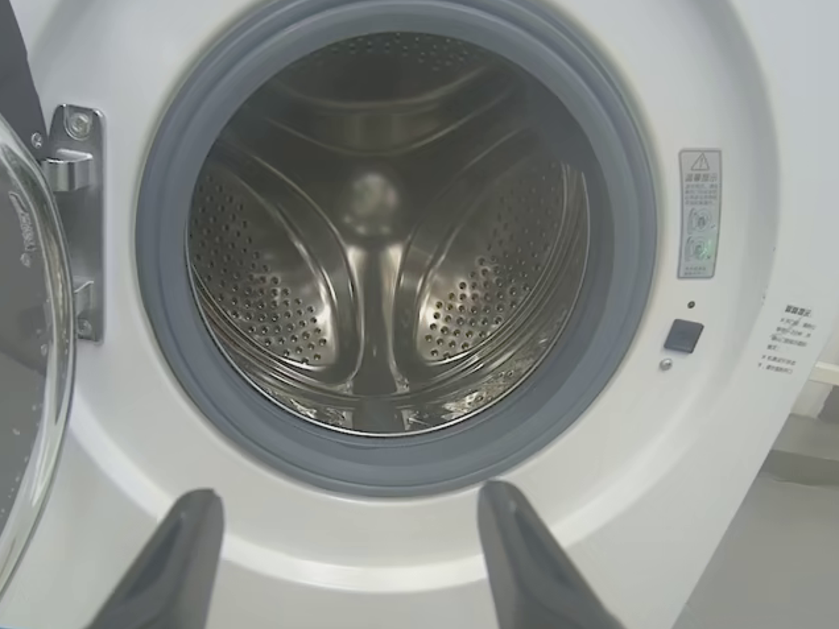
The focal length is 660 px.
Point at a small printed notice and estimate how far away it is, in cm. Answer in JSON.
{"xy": [793, 331], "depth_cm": 41.4}
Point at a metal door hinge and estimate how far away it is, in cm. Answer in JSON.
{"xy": [71, 149], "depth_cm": 33.5}
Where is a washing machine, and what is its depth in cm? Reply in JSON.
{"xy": [482, 268], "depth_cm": 42.4}
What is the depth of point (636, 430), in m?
0.46
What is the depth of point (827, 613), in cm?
91.5
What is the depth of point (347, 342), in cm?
44.6
